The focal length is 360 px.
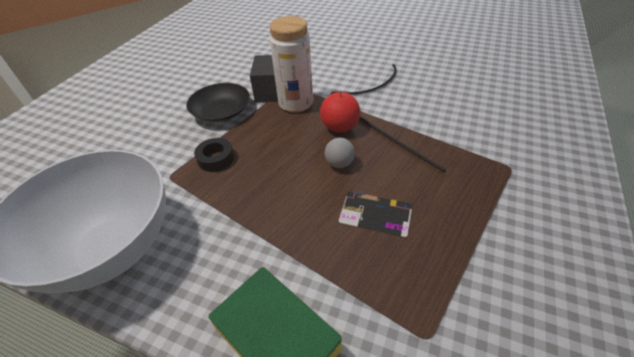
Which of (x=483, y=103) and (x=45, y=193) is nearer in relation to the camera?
(x=45, y=193)

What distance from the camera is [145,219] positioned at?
0.461 meters

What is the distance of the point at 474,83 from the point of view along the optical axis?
659 millimetres

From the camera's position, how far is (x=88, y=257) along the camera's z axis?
1.411ft

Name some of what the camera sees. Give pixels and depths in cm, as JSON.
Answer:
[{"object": "jar", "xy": [291, 62], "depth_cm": 54.3}, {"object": "sponge", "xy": [272, 321], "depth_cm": 34.0}, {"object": "block", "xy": [263, 79], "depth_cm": 60.9}]

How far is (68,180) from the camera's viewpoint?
0.454 m

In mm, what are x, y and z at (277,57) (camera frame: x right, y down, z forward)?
(-61, -185, 544)

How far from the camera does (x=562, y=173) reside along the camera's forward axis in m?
0.496

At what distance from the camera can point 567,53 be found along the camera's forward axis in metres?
0.719

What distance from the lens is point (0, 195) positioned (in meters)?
0.513

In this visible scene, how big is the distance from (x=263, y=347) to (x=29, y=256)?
0.971 feet

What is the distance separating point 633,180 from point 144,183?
1974 mm

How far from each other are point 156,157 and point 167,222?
0.453 ft

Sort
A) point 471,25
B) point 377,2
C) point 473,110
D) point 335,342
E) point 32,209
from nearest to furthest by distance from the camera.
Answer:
point 335,342 → point 32,209 → point 473,110 → point 471,25 → point 377,2

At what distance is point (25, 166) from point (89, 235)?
0.214 meters

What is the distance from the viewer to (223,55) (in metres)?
0.774

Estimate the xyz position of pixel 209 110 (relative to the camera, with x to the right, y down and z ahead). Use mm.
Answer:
(-189, -118, 624)

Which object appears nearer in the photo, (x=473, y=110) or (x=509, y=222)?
(x=509, y=222)
